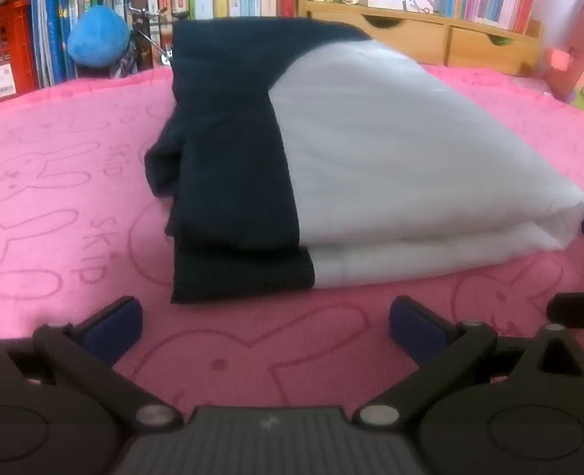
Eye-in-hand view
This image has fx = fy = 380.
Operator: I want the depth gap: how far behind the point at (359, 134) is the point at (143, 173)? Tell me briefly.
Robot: Looks like 0.054 metres.
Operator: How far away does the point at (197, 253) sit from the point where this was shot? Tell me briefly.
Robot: Around 0.151 metres.
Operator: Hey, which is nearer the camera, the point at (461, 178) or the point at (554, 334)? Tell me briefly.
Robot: the point at (554, 334)
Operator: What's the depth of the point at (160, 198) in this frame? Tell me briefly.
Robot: The point at (160, 198) sits about 0.217 metres away.
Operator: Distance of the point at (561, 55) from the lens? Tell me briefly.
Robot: The camera is 0.462 metres from the point at (561, 55).
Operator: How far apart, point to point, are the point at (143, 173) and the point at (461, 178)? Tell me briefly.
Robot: Roughly 0.193 metres in a straight line.
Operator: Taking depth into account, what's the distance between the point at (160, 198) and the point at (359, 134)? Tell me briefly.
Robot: ~0.120 metres
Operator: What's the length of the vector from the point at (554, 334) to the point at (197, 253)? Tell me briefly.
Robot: About 0.129 metres apart.
